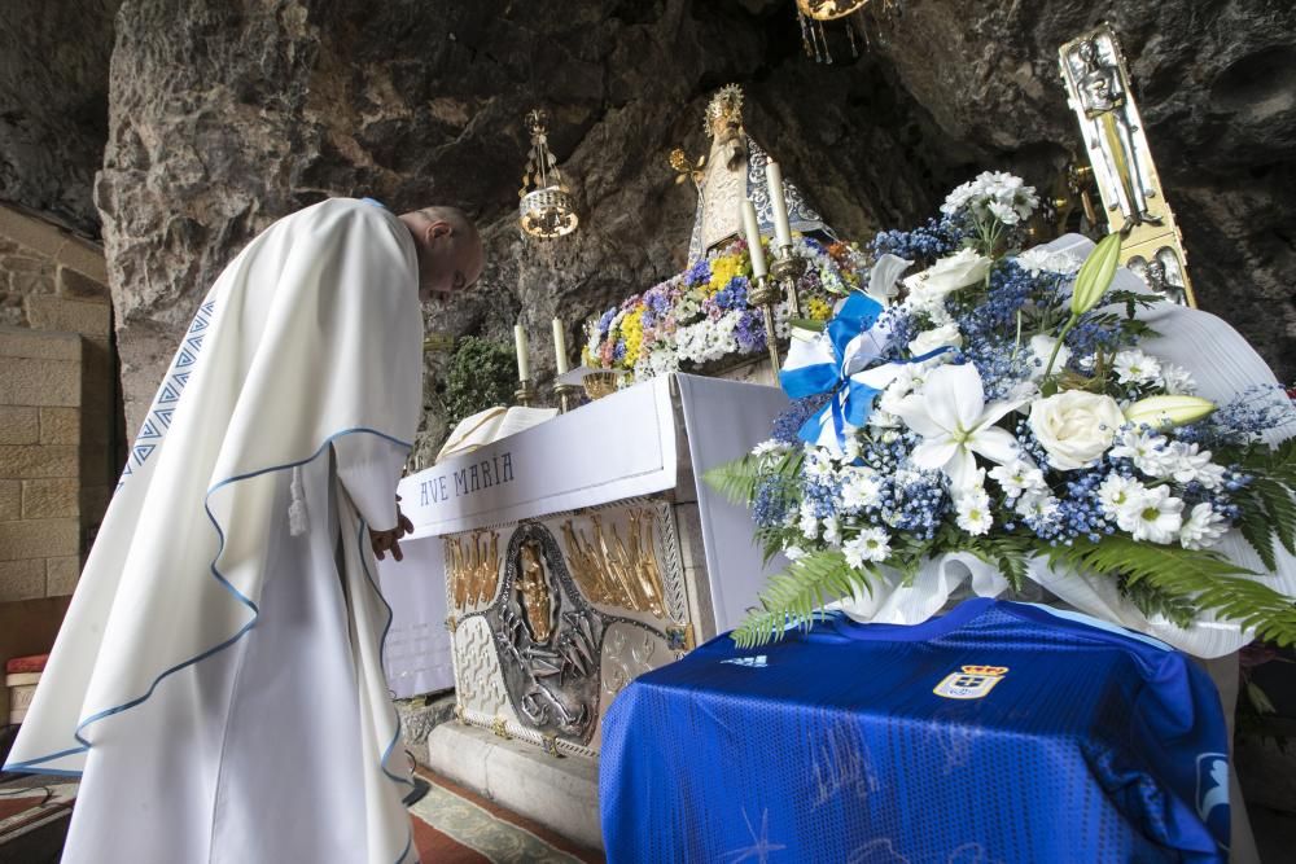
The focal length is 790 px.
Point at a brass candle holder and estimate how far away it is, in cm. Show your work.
Pixel: (776, 292)
Opposite edges: (775, 376), (786, 246)
Size in pixels = sqrt((786 - 775)^2 + (376 - 246)^2) = 130 px
Physical size: about 30.3 cm
Depth = focal length * physical size / size in pixels = 790 * 30.3 / 130 = 184.1 cm
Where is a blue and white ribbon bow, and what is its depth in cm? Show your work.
Pixel: (841, 371)
Opposite edges: (813, 443), (872, 298)
Size in pixels = sqrt((872 - 813)^2 + (443 - 298)^2) = 157 px
Physical size: about 24.4 cm
Depth = focal length * physical size / size in pixels = 790 * 24.4 / 157 = 122.8 cm
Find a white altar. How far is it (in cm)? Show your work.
Pixel: (570, 580)
Opposite edges: (434, 767), (714, 378)
Size in pixels = sqrt((714 - 434)^2 + (767 - 378)^2) = 479 px
Physical size: about 118.8 cm
Depth = focal length * physical size / size in pixels = 790 * 118.8 / 479 = 195.9 cm
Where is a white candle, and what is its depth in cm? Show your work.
Pixel: (778, 204)
Opposite edges: (771, 159), (786, 245)
Size in pixels = sqrt((786 - 771)^2 + (245 - 159)^2) = 87 px
Physical size: about 20.5 cm
Depth = focal length * physical size / size in pixels = 790 * 20.5 / 87 = 186.1 cm
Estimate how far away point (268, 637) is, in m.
1.428
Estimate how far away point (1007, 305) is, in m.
1.176
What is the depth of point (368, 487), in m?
1.493
